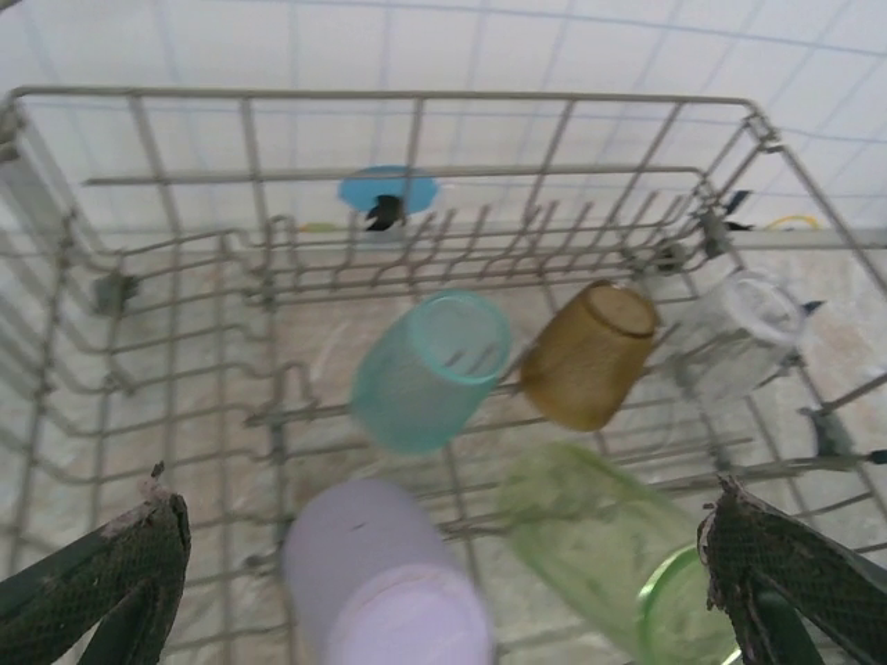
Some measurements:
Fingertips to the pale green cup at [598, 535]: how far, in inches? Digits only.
7
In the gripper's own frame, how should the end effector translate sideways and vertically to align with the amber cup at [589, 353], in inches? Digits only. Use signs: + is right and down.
[3, 3]
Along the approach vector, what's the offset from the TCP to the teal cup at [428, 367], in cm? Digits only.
16
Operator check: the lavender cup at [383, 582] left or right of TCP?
left
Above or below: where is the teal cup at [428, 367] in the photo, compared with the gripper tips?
Above.
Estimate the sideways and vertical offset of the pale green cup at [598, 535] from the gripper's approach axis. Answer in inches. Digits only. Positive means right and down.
[3, 5]
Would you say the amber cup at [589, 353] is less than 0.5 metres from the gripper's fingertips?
Yes.
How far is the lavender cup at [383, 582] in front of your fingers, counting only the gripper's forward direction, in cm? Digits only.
6
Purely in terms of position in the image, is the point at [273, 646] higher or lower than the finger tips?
Lower.
